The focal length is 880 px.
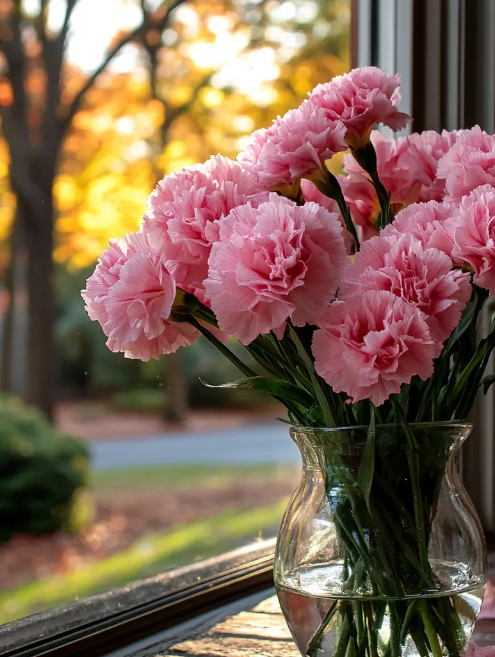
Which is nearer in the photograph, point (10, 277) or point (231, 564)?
point (231, 564)

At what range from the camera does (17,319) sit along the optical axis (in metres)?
4.45

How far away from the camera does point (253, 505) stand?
629cm

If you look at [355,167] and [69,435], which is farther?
[69,435]

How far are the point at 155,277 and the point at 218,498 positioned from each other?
18.9 feet

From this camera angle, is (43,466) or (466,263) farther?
(43,466)

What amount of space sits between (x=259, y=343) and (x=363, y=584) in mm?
207

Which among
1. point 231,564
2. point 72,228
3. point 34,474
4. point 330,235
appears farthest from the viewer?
point 72,228

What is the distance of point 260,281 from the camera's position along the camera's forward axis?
23.3 inches

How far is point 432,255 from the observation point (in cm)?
62

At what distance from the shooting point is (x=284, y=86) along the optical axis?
506 cm

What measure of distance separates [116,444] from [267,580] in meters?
6.14

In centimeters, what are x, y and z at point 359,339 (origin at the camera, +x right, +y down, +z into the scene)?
(8, 1, 61)

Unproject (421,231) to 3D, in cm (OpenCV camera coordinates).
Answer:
(13, -7, 66)

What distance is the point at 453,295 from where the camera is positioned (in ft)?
2.05

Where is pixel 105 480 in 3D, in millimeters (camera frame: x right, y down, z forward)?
(-999, 1067, 6197)

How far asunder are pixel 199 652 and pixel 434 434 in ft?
1.15

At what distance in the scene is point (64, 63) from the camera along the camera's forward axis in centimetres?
475

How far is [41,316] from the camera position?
3884 mm

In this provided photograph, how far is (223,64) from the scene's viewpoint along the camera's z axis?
216 inches

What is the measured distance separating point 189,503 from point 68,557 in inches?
74.9

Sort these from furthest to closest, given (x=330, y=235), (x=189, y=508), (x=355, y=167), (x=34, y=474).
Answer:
(x=189, y=508) > (x=34, y=474) > (x=355, y=167) > (x=330, y=235)

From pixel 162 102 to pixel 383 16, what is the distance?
4322 millimetres
